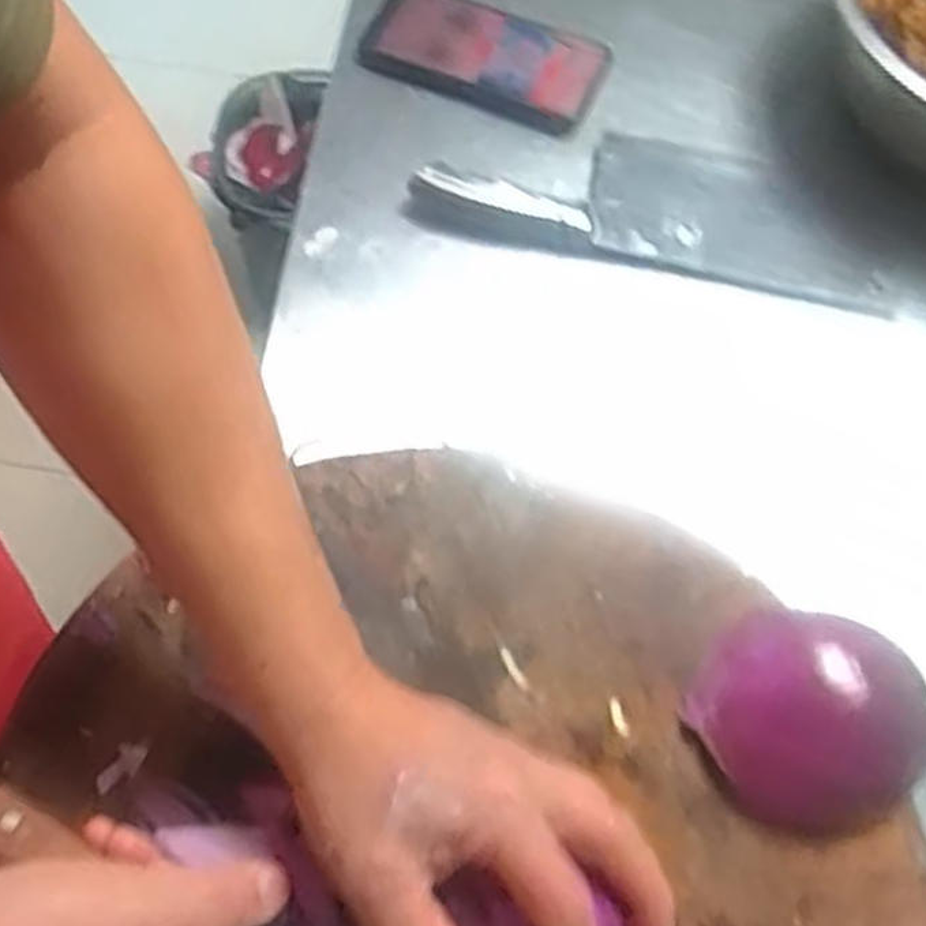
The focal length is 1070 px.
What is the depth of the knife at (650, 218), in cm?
70.4
